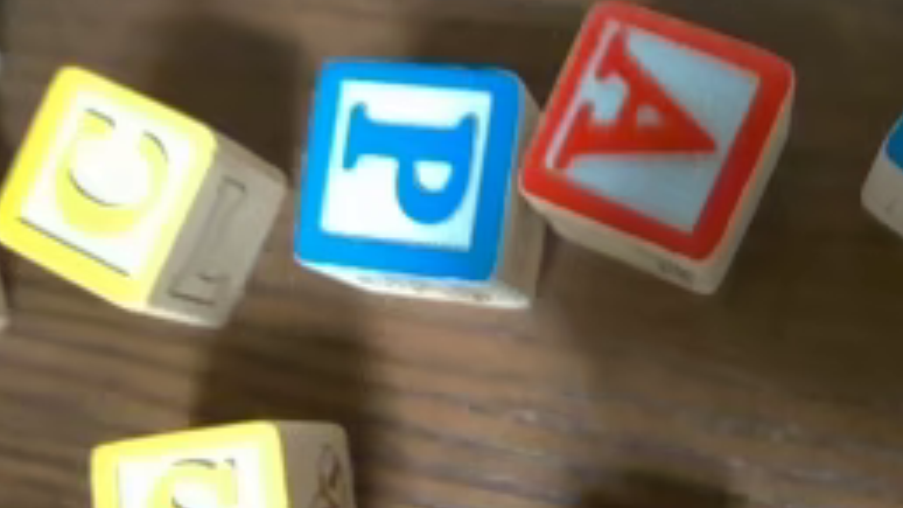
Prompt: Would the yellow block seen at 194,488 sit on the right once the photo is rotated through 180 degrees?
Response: yes

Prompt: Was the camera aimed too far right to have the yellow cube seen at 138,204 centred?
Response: yes

